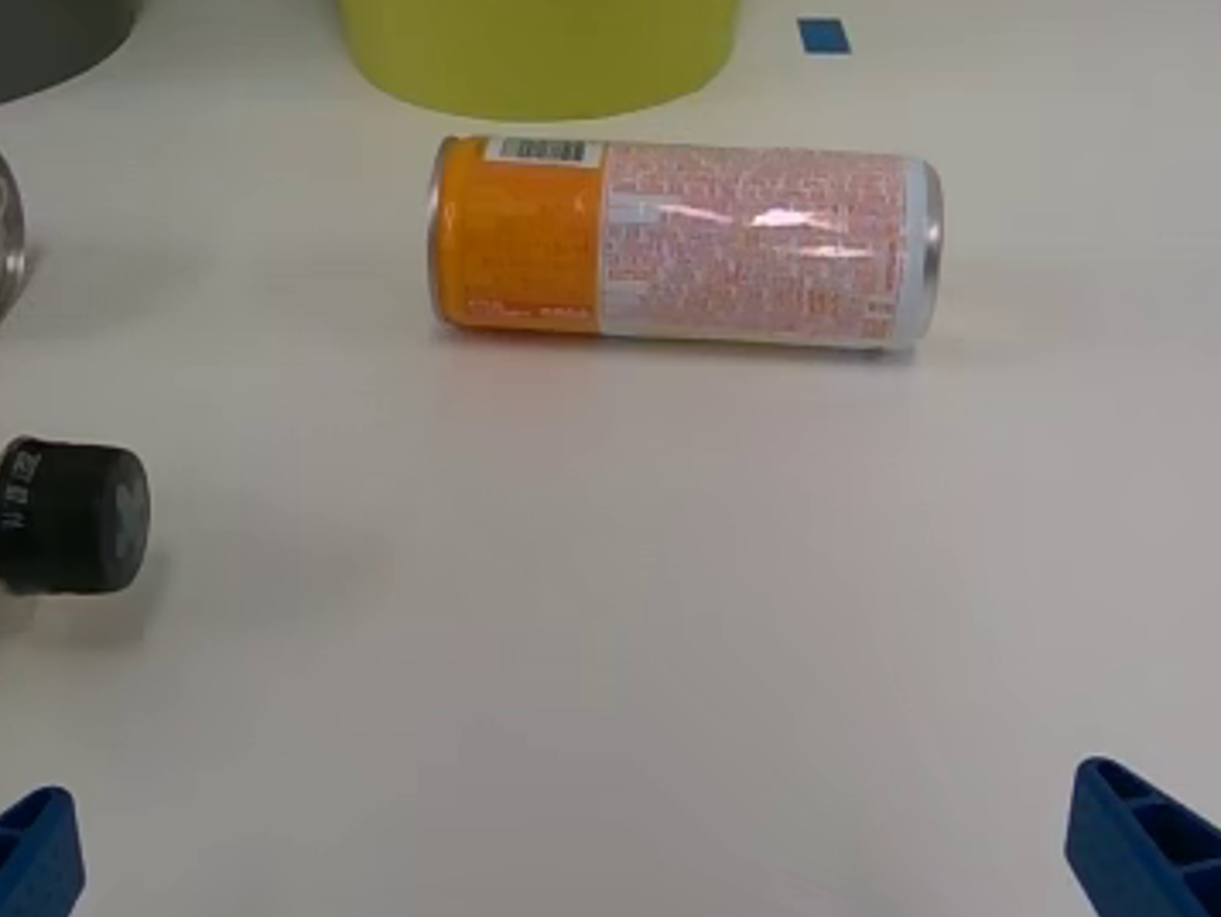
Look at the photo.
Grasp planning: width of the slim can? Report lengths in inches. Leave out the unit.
2.1
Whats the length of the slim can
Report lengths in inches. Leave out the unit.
5.2
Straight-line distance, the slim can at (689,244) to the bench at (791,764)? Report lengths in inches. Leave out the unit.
5.5
